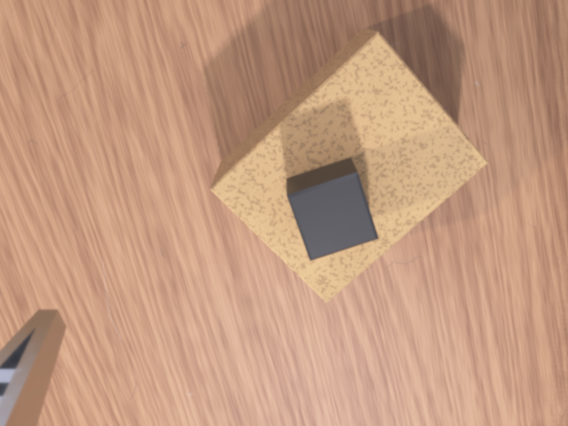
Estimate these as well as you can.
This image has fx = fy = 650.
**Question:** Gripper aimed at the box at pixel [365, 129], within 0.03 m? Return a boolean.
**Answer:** False

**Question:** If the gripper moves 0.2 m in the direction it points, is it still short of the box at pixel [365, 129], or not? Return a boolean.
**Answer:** False

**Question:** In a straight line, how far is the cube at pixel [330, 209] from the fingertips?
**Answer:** 0.098 m.

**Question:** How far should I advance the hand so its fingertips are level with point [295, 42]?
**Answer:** 0.171 m.

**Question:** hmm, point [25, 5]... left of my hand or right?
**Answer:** Left.

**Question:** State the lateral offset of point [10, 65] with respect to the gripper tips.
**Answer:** Left: 0.135 m.

